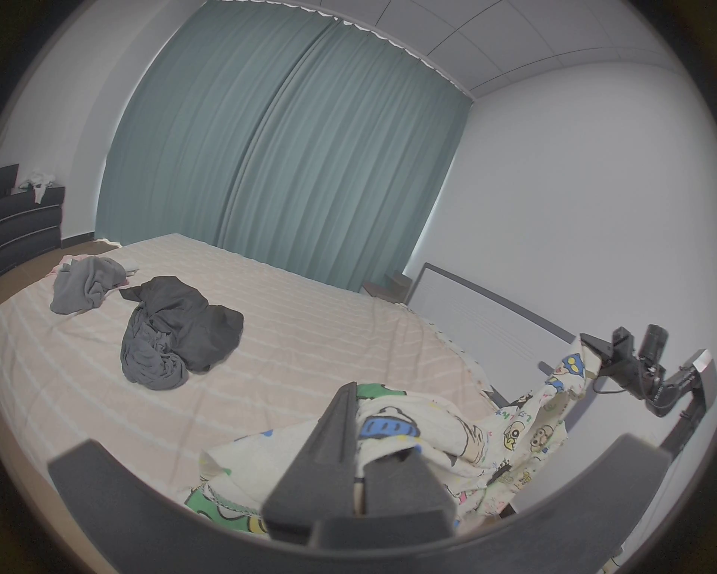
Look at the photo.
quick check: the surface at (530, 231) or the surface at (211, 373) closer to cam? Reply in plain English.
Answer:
Checking the surface at (530, 231) against the surface at (211, 373), the one with less depth is the surface at (211, 373).
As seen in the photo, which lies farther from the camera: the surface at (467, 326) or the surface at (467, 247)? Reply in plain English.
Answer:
Of the surface at (467, 326) and the surface at (467, 247), the one with the larger depth is the surface at (467, 247).
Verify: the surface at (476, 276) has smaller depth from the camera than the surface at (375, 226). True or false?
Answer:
true
